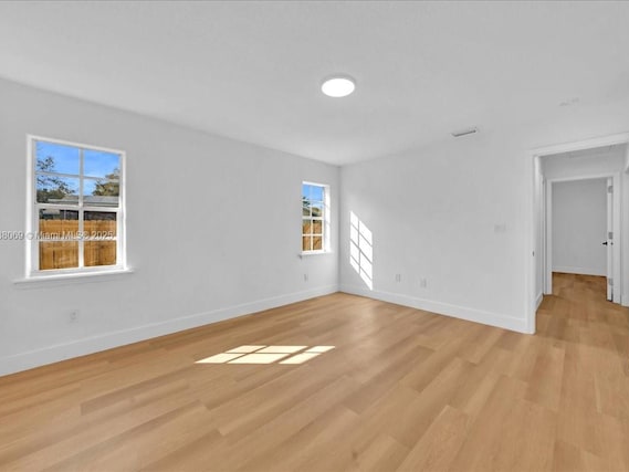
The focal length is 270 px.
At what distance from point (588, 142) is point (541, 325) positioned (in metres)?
2.27

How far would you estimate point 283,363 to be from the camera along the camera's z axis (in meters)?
2.64

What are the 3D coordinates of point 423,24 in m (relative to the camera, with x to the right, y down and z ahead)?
(0.70, -1.35, 1.72)

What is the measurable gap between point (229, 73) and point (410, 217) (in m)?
3.28

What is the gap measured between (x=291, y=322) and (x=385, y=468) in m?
2.47

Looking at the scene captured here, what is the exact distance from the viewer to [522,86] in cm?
242

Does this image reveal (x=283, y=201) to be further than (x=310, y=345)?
Yes

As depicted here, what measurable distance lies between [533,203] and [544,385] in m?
2.08

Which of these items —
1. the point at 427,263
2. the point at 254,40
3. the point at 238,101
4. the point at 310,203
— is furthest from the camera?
the point at 310,203

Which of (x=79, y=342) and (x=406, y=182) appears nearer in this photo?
(x=79, y=342)

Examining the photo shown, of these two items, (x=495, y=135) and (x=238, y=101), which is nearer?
(x=238, y=101)

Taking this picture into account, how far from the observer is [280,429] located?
5.75 feet

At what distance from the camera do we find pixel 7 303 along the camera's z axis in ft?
8.38

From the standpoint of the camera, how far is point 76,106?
287 centimetres

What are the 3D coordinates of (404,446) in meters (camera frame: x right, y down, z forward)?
(0.53, 1.22, 1.58)

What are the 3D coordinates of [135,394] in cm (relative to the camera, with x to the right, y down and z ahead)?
(-137, 122, 219)

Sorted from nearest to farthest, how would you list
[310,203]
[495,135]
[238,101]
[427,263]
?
[238,101] < [495,135] < [427,263] < [310,203]

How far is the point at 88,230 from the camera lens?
9.91ft

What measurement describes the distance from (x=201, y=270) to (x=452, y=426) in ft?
10.5

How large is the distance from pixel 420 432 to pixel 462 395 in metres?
0.60

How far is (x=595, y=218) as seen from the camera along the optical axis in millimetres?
6603

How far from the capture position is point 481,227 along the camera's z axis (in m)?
3.64

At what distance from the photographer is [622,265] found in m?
4.19
